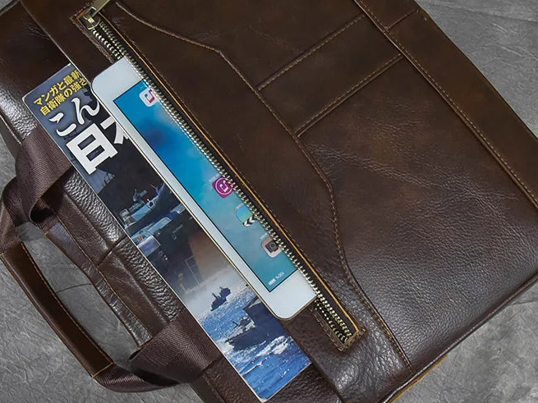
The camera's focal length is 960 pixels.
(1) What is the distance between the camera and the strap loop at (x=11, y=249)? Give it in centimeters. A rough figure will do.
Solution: 67 centimeters.
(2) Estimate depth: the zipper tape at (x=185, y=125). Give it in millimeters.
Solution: 572 millimeters.
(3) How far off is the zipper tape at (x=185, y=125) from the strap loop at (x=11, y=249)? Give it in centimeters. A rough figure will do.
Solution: 19 centimeters.
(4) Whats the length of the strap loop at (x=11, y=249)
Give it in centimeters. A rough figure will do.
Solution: 17 centimeters.
